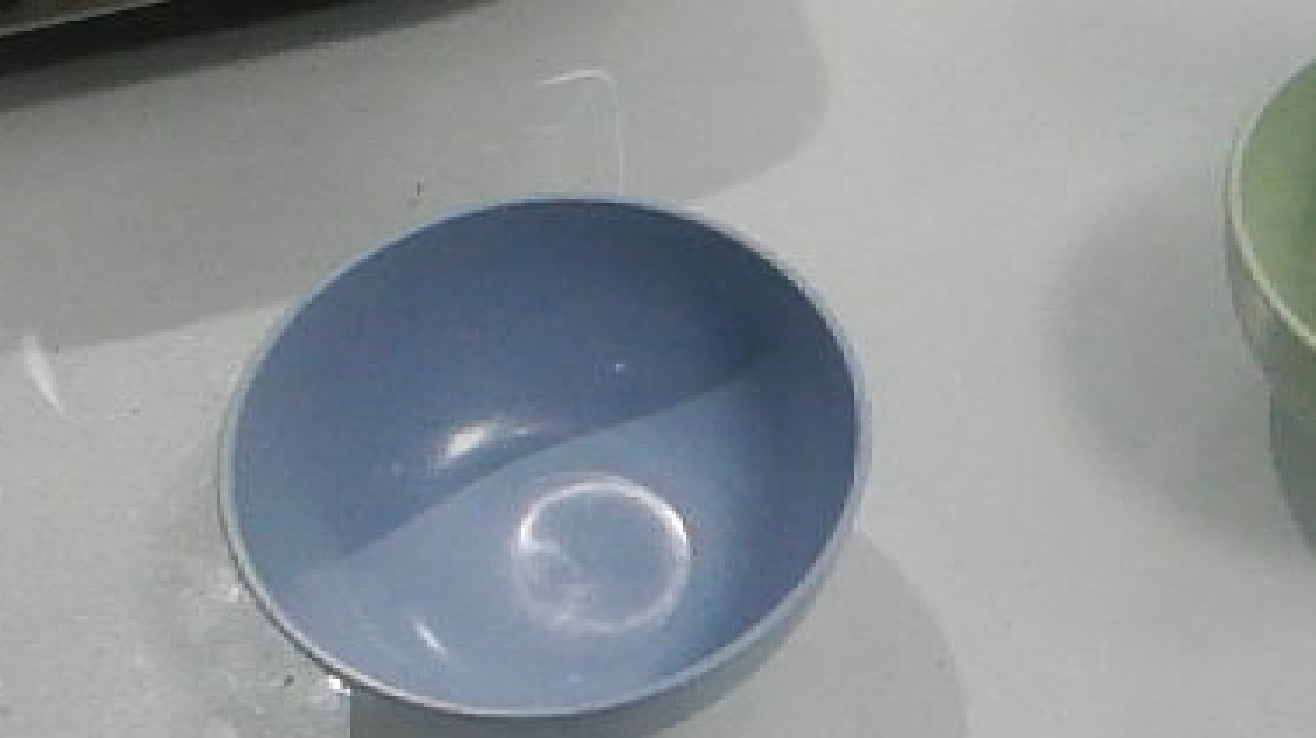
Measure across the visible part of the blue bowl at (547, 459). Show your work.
Physical span: about 13.3 cm
Edges: (222, 459), (862, 459)
Apparent span = 862 - 222 = 640 px
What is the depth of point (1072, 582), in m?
0.40
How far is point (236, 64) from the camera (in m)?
0.51
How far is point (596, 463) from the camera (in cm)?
41.4
